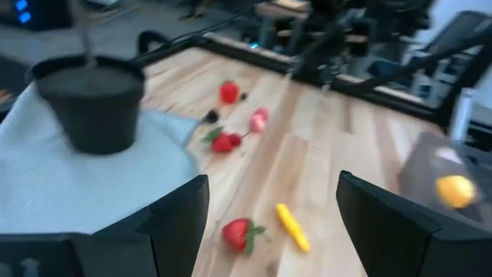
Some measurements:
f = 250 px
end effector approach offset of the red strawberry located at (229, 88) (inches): 16.4
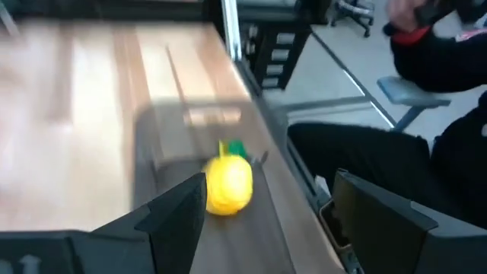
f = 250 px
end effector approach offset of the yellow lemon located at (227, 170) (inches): 4.1
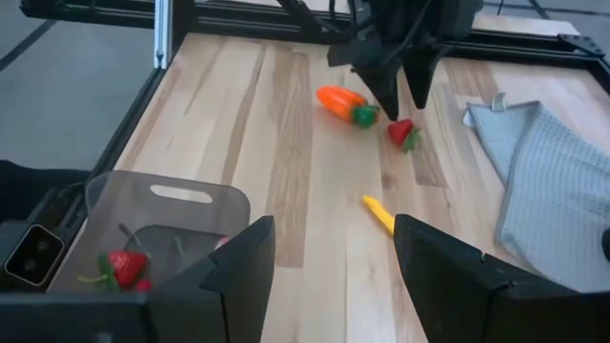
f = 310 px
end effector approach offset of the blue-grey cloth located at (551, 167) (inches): 11.2
